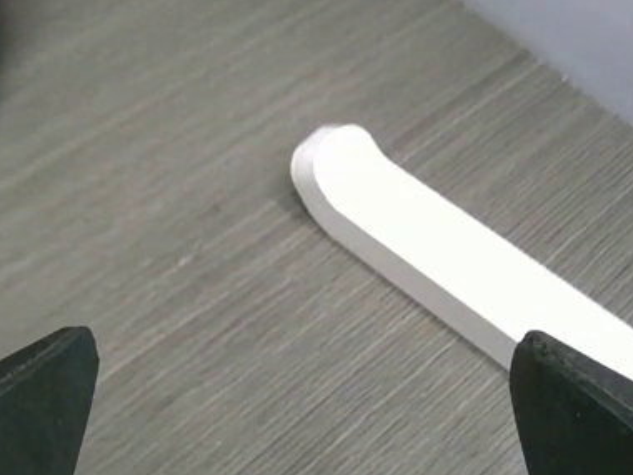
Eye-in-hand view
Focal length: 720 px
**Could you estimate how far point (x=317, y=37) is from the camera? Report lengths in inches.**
12.6 inches

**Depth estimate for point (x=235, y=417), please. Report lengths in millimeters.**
225 millimeters

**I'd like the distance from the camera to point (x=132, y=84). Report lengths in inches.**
11.8 inches

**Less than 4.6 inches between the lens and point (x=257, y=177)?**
No

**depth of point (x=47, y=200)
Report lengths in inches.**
10.5 inches

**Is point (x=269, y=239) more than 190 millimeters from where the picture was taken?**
Yes

